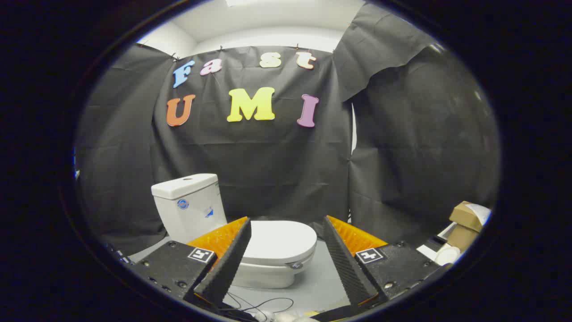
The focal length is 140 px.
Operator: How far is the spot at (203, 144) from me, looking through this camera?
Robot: 101.7 cm.
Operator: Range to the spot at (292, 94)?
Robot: 106.3 cm.
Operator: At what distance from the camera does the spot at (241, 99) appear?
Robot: 100.1 cm.
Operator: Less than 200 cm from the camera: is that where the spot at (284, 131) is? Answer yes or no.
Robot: Yes.
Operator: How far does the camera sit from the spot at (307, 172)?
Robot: 121.8 cm.
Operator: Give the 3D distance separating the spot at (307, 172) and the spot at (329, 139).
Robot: 36.4 cm.
